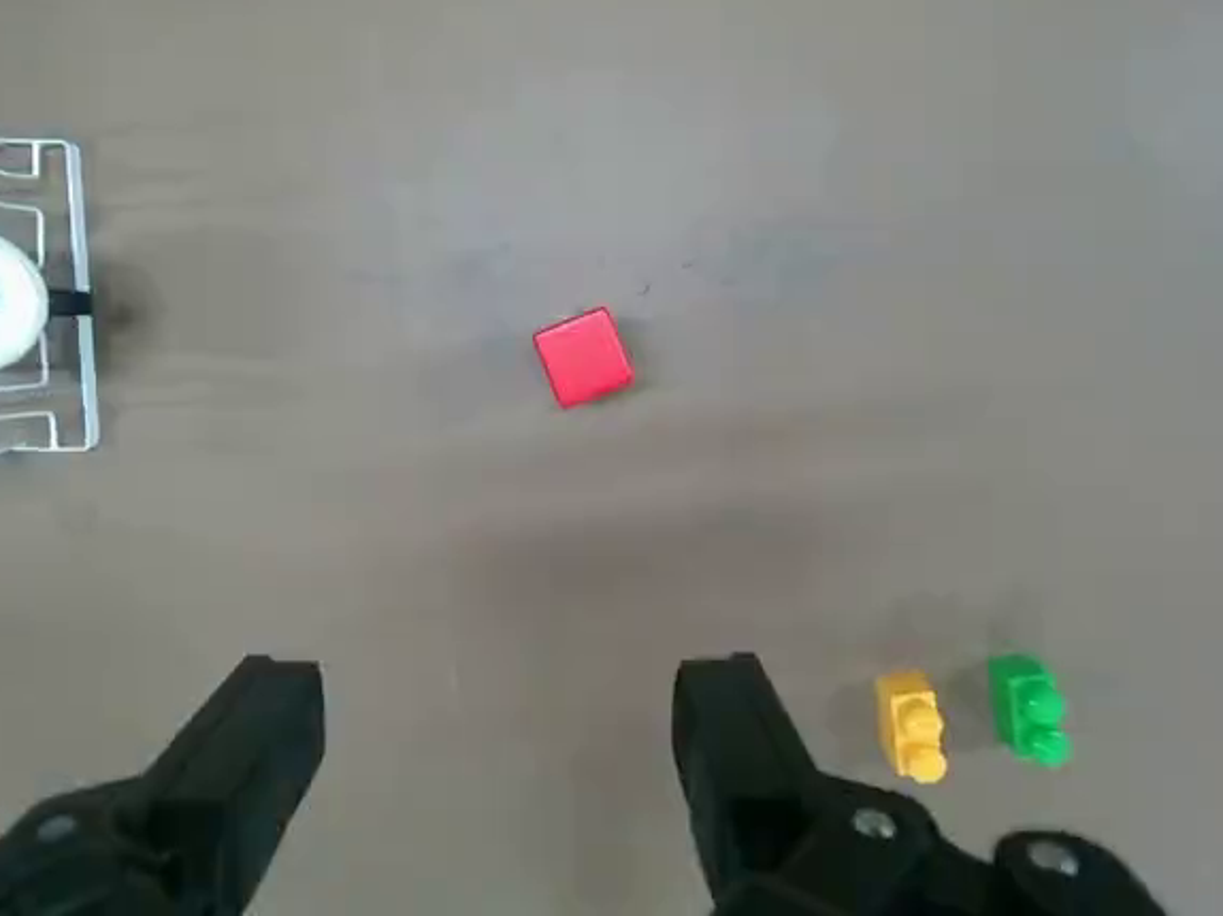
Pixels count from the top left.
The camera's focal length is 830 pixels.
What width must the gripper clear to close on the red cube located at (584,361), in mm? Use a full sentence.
Edge to edge, the red cube located at (584,361) spans 50 mm.
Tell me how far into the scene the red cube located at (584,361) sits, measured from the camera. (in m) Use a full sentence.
The red cube located at (584,361) lies at roughly 0.512 m from the camera.
